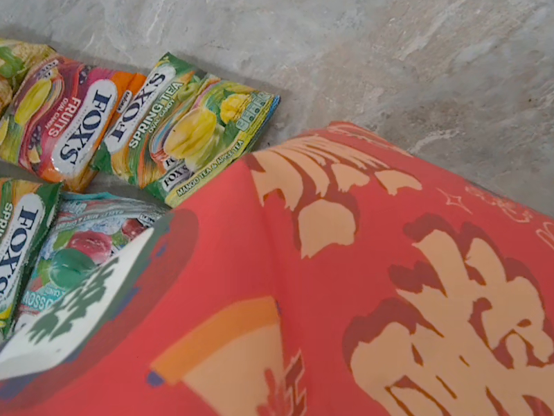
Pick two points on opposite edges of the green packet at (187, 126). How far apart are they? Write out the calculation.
True size ≈ 11.7 cm
Edge pixels: (153, 195), (213, 74)
Size in pixels = √((213 - 153)² + (195 - 74)²) = 135 px
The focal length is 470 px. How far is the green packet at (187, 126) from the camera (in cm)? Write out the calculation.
Distance = focal length · true size / size in pixels = 470 · 11.7 / 135 = 40.7 cm
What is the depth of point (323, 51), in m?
0.44
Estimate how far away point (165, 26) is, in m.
0.52
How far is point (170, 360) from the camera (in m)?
0.09
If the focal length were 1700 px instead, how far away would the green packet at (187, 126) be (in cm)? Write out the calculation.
Distance = focal length · true size / size in pixels = 1700 · 11.7 / 135 = 147.3 cm
